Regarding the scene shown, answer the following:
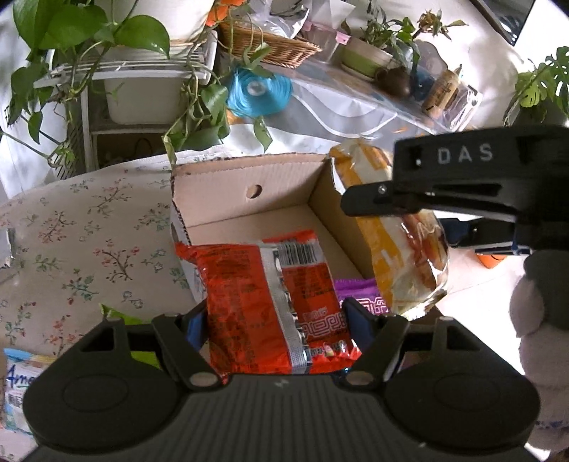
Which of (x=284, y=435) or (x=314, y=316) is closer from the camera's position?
(x=284, y=435)

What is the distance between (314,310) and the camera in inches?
5.14

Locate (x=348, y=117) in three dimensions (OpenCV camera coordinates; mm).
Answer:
(123, -225, 443)

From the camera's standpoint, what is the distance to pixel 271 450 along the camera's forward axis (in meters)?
0.038

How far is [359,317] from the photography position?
0.386 ft

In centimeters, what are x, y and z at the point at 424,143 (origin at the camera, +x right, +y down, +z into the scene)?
(4.9, -3.3, 7.8)

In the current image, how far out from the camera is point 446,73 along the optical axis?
524mm

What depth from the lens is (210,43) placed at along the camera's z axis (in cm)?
26.9

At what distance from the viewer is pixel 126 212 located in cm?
27.9

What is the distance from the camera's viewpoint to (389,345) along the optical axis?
74mm

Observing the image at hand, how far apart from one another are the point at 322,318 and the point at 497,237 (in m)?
0.117

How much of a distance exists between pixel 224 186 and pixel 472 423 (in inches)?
10.08

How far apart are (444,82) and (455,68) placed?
27.6cm

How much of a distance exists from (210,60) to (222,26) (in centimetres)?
13.3

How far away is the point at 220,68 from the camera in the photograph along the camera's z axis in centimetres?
33.8

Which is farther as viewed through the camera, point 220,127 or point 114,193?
point 220,127

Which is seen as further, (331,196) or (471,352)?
(331,196)
